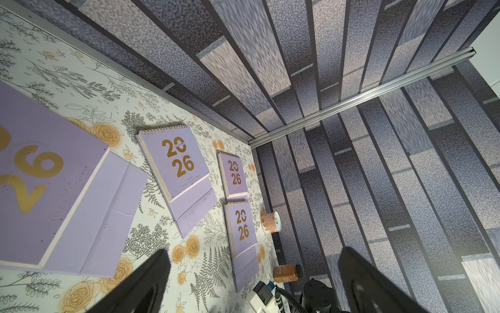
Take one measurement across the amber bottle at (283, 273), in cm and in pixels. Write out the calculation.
Physical span ≈ 11.2 cm
Edge pixels: (273, 275), (302, 271)
Span in pixels = √((302 - 273)² + (275 - 271)²) = 29 px
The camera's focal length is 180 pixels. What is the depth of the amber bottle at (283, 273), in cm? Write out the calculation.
Depth = focal length · physical span / span in pixels = 180 · 11.2 / 29 = 69.5 cm
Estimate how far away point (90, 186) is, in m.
0.242
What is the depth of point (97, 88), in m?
0.293
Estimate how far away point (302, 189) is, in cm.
83.8
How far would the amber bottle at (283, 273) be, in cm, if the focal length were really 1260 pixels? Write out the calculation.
Depth = focal length · physical span / span in pixels = 1260 · 11.2 / 29 = 486.6 cm
